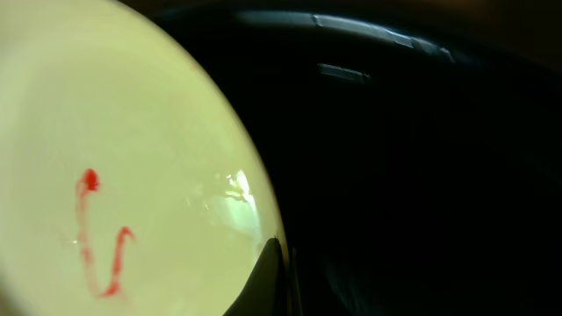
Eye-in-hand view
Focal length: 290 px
Q1. Work out how far the spot at pixel (546, 24) is from the camera's viewpoint.
A1. Along the camera's viewing axis, the spot at pixel (546, 24) is 8.8 centimeters out.

Q2. Give me the range from the camera to the plate @ (131, 132).
A2. In this image, the depth of the plate @ (131, 132) is roughly 12.0 centimeters.

Q3. Find the depth of the spot at pixel (21, 258).
A3. The spot at pixel (21, 258) has a depth from the camera of 14.2 centimeters.

Q4. Next, the distance between the plate @ (131, 132) and the spot at pixel (546, 24).
A4. Taking depth into account, the plate @ (131, 132) and the spot at pixel (546, 24) are 15.2 centimeters apart.

